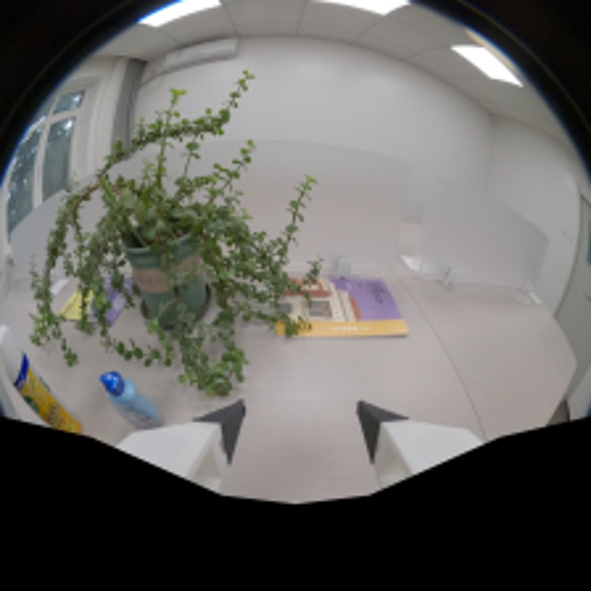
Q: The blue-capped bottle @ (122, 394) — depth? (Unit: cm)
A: 17.8
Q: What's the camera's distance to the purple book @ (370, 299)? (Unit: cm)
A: 48.0
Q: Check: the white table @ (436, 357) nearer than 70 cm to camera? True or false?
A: true
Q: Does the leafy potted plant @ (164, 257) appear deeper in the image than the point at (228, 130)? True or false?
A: false
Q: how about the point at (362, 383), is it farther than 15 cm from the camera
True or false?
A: true
